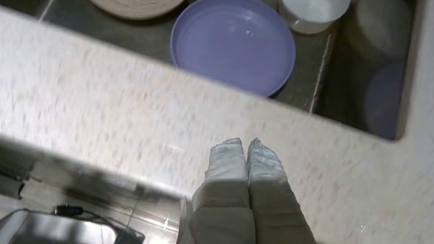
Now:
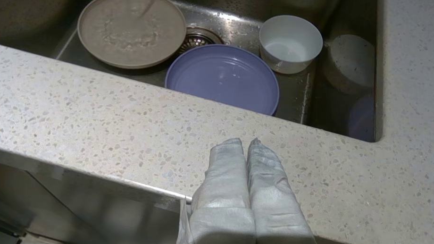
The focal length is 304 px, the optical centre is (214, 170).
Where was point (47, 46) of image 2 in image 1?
out of view
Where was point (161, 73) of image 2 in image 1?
[167, 26]
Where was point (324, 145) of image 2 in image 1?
[339, 143]
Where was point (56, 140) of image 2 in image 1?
[47, 124]
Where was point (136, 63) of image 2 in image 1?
[139, 13]
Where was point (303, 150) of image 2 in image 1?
[316, 148]
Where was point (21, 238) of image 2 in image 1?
[24, 182]
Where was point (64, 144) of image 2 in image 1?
[57, 128]
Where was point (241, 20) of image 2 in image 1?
out of view
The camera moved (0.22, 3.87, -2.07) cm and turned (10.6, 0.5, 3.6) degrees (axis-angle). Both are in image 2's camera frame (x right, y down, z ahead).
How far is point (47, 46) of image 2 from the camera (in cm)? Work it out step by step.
Same point in image 1: out of view, so can't triangulate
Estimated depth ≈ 52.3 cm
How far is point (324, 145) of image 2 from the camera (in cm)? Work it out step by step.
Same point in image 1: (339, 143)
Lens distortion: small
With the camera's turn undone = (339, 143) rotated by (-10.6, -0.5, -3.6) degrees = (336, 192)
Parallax in y = 192 − 145 = 47 px
Pixels from centre = 192 − 170 = 22 px
Depth = (focal length × move down − pixels from centre × move ahead) ÷ parallax = (304 × 3.87 − 22 × (-2.07)) ÷ 47 = (1176.48 − (-45.54)) ÷ 47 = 1222.02 ÷ 47 = 26.0 cm
